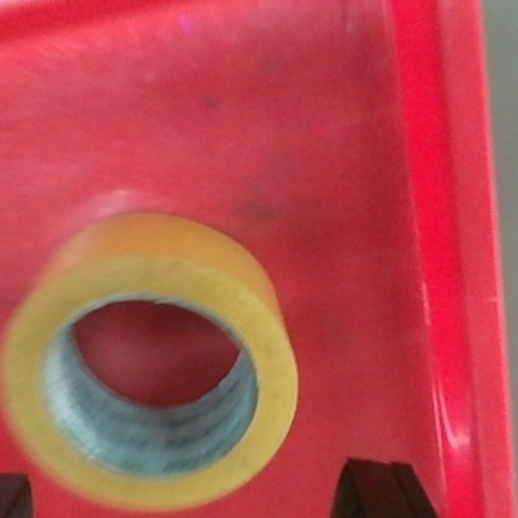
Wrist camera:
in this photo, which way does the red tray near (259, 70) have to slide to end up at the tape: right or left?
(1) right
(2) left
2

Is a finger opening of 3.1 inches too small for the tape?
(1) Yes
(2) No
1

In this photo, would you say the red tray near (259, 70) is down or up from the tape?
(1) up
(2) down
1

